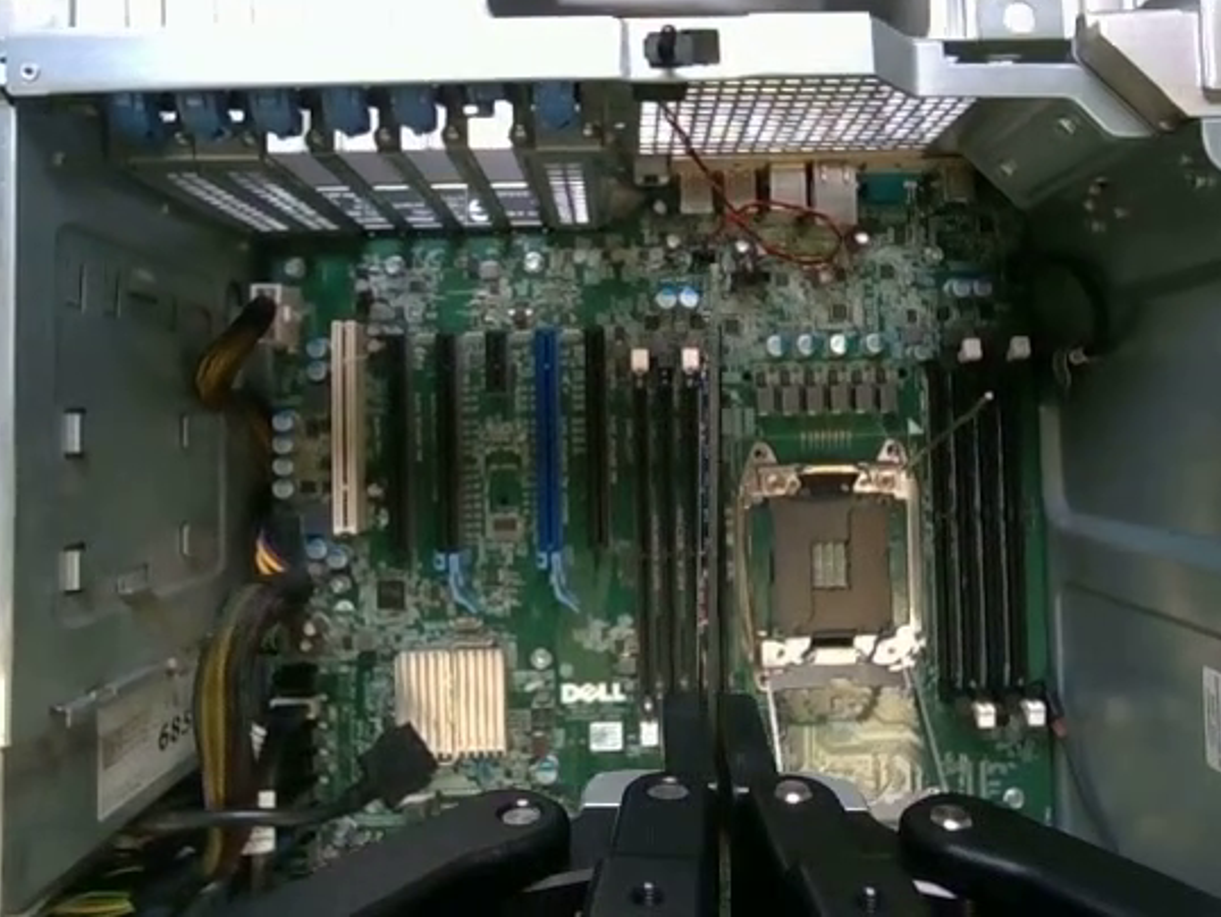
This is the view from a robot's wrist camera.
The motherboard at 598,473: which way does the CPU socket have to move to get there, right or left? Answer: Left.
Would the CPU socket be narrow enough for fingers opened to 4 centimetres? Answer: No.
